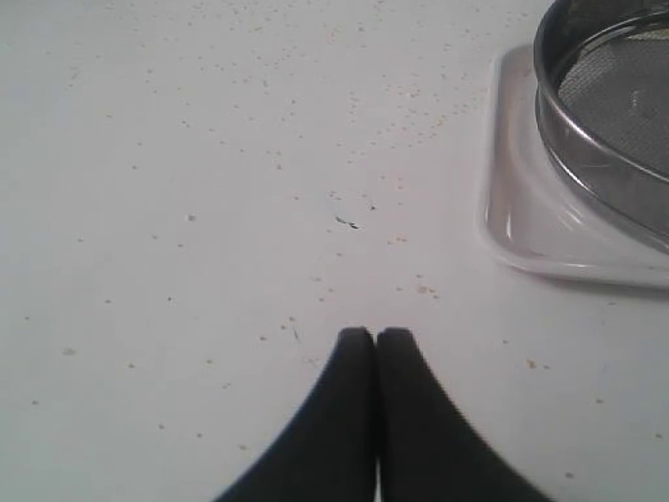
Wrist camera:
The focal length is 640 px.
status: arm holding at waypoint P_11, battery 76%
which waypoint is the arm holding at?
The arm is holding at waypoint P_11.
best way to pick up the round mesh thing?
Grip it by its rigid rim and keep it level, without pressing on the mesh.
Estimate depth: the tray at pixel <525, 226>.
About 31.3 centimetres
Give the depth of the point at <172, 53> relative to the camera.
About 47.2 centimetres
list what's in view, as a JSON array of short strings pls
["round mesh sieve", "white tray", "white surface", "scattered dark and brown specks", "dark gripper jaws"]
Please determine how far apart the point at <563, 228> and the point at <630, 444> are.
About 10.7 centimetres
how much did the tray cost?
I can't tell the tray's price from a photo.
